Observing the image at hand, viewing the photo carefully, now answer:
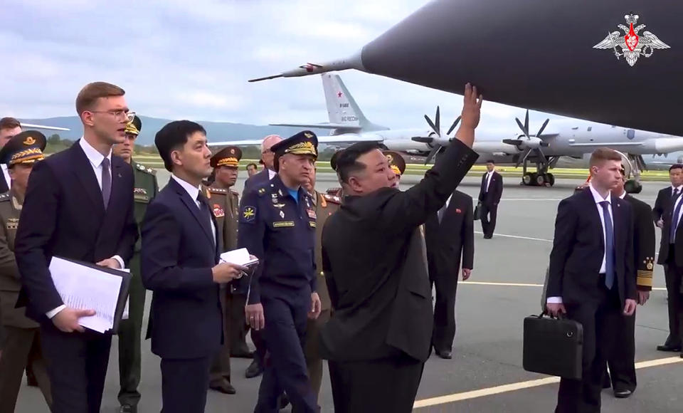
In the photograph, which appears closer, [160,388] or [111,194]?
[111,194]

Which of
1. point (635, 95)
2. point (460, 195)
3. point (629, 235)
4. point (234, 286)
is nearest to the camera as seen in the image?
point (635, 95)

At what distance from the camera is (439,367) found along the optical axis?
562 centimetres

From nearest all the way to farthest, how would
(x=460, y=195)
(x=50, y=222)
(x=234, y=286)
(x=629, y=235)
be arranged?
1. (x=50, y=222)
2. (x=234, y=286)
3. (x=629, y=235)
4. (x=460, y=195)

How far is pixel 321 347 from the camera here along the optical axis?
292cm

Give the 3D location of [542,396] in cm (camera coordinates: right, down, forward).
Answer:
(142, 135, 491)

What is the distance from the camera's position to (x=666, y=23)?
224 centimetres

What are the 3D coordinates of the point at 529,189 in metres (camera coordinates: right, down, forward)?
(8.61, -0.76, 31.67)

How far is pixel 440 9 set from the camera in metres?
2.67

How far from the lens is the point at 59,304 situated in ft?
9.29

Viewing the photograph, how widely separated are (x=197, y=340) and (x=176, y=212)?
0.57 meters

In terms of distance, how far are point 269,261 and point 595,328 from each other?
208cm

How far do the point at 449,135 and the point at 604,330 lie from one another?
32586 millimetres

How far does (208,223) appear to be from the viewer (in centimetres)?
322

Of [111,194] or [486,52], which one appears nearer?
[486,52]

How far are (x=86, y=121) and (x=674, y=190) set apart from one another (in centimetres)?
696

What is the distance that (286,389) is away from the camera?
3822mm

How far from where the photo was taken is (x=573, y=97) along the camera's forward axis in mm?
2484

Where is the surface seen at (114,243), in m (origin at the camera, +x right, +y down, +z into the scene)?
(-1.00, 0.16, 3.04)

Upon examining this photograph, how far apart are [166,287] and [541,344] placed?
2259mm

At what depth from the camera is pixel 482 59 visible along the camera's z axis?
2.53m

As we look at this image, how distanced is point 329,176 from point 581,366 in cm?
3968

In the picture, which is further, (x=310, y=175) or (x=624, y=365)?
(x=624, y=365)
